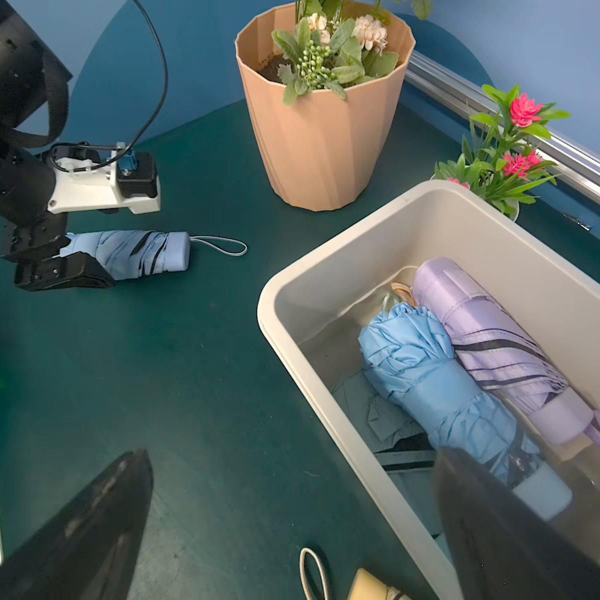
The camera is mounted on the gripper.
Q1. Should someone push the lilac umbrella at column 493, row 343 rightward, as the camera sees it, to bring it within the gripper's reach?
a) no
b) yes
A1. a

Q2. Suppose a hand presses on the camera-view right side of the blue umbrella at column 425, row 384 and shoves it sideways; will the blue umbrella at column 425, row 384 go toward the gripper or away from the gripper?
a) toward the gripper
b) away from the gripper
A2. a

